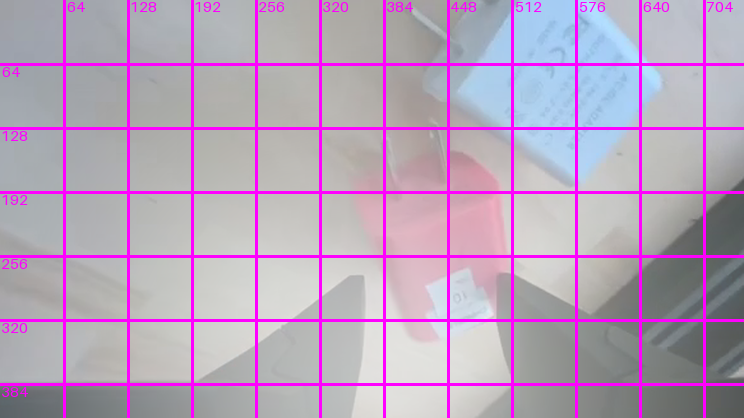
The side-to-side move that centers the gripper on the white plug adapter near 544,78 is 2.3 cm right.
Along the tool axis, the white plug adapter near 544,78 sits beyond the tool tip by 0.6 cm.
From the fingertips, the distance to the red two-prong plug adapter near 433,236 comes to 2.0 cm.
